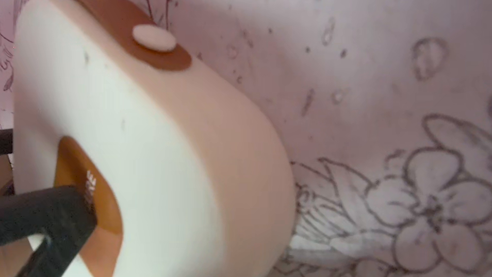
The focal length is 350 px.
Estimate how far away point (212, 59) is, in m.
0.094
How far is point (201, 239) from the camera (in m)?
0.075
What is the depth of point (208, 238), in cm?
7.4
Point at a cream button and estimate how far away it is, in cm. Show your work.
Location: (154, 38)
Edge pixels: (132, 29), (176, 46)
Apparent span = √((176 − 132)² + (46 − 29)²) = 47 px
True span ≈ 1.3 cm
Depth = focal length × true span / apparent span = 350 × 1.3 / 47 = 9.7 cm
